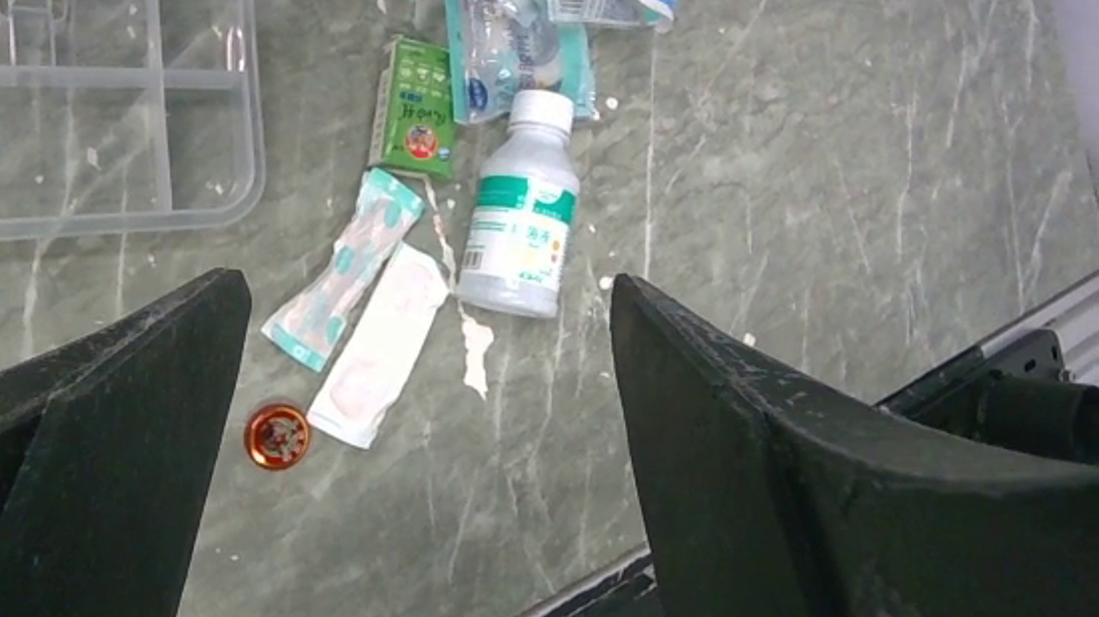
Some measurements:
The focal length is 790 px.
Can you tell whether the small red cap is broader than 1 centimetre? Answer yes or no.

yes

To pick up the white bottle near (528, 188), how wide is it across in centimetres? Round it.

I'd put it at 4 centimetres.

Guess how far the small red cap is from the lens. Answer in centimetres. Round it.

Its depth is about 31 centimetres.

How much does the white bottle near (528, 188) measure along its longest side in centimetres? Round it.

Probably 10 centimetres.

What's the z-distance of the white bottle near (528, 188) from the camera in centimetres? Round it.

Roughly 34 centimetres.

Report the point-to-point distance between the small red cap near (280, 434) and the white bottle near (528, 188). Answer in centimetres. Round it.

approx 14 centimetres

